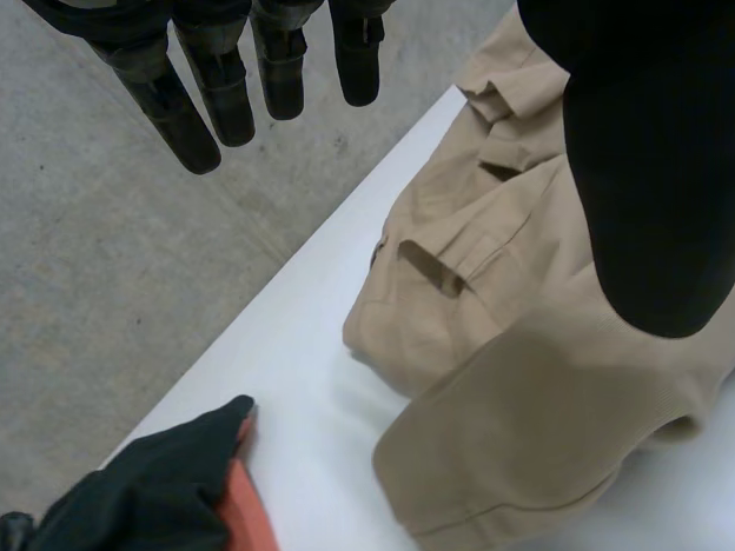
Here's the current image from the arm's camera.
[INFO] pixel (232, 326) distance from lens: 0.71 m
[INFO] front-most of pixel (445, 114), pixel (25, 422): Pixel (25, 422)
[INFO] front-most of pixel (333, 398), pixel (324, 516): Pixel (324, 516)
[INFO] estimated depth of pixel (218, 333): 0.74 m
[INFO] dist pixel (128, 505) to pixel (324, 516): 0.15 m
